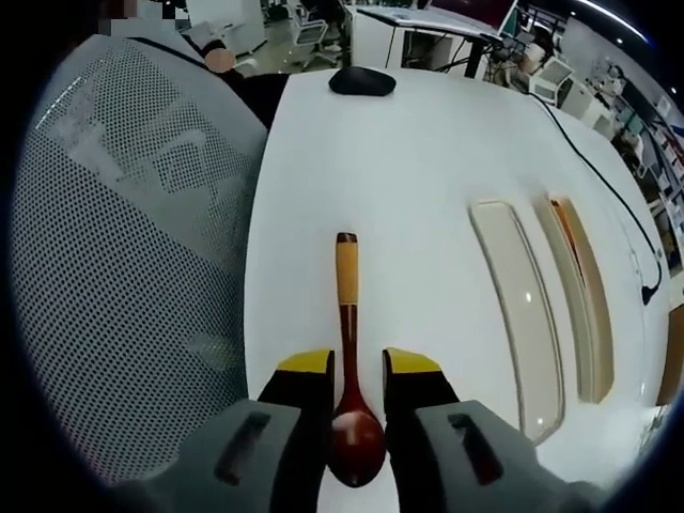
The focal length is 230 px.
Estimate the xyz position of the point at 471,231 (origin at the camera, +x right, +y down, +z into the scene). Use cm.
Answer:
(10.3, -1.6, 17.9)

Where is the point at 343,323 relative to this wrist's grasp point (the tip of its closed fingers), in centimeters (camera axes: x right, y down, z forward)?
(-1.8, -0.6, 1.8)

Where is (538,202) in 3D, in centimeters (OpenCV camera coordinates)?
(21.4, -5.5, 19.4)

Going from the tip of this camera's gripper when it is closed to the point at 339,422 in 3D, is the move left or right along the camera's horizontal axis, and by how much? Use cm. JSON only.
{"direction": "left", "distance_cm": 2.0}

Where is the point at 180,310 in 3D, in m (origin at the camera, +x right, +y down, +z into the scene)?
(-0.131, 0.046, 0.129)

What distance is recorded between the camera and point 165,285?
12.1cm

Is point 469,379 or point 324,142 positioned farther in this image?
point 324,142

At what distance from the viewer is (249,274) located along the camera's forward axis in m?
0.166

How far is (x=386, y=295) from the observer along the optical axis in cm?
15.8

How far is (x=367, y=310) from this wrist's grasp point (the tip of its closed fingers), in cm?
2.9

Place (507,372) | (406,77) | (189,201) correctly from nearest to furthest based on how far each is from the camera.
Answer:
(507,372), (189,201), (406,77)

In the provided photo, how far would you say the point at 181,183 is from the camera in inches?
5.68

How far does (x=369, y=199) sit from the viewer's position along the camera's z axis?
0.193 m

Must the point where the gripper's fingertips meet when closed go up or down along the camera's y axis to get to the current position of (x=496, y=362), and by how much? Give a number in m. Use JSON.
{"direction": "down", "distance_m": 0.031}

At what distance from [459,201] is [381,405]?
0.183m

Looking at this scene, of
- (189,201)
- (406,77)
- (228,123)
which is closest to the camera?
(189,201)

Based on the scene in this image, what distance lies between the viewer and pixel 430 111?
260 mm

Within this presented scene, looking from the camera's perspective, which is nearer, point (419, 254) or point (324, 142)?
point (419, 254)

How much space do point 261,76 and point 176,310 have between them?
0.873m

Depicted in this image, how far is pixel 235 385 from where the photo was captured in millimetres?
148

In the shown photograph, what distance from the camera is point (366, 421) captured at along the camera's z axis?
109mm

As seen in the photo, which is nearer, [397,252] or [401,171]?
[397,252]

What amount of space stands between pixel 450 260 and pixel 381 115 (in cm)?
20.2

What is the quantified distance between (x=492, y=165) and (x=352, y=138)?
16.6 centimetres

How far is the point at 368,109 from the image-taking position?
0.259 m

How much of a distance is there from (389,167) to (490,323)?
0.167 metres

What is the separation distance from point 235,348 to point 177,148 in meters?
0.184
